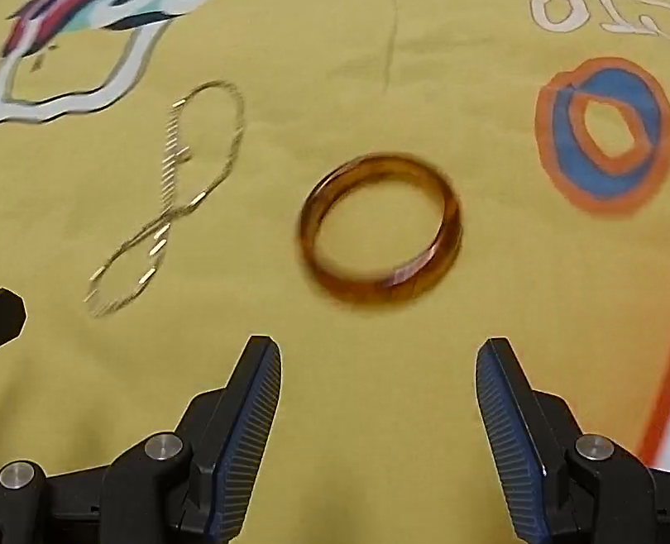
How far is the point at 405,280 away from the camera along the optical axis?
20.8 centimetres

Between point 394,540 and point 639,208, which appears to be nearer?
point 394,540

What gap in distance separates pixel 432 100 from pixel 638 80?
12.7cm

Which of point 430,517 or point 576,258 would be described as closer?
point 430,517

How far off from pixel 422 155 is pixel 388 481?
155 mm

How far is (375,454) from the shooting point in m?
0.181

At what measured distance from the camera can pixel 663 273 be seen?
0.629 feet

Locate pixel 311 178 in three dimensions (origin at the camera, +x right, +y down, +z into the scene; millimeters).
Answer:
(-12, -47, 255)

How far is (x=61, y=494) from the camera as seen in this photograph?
7.2 cm

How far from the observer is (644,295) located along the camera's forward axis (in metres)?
0.189

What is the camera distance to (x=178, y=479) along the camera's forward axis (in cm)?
7.5

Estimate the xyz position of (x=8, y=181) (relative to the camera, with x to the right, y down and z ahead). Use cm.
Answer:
(-24.6, -6.0, 32.3)

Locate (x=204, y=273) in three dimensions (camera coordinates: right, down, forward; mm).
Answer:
(-62, 1, 240)

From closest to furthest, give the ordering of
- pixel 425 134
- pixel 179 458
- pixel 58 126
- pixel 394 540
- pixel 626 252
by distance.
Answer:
pixel 179 458 < pixel 394 540 < pixel 626 252 < pixel 425 134 < pixel 58 126

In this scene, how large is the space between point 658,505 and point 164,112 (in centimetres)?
33.4

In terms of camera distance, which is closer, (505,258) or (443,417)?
(443,417)

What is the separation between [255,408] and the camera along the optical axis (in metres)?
0.096

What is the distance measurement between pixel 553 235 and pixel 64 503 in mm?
208

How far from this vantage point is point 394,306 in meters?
0.210

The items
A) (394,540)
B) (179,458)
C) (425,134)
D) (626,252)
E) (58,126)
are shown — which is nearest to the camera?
(179,458)

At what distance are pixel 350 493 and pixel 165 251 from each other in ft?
0.492

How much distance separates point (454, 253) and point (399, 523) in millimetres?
114

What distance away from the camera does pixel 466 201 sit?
0.754ft
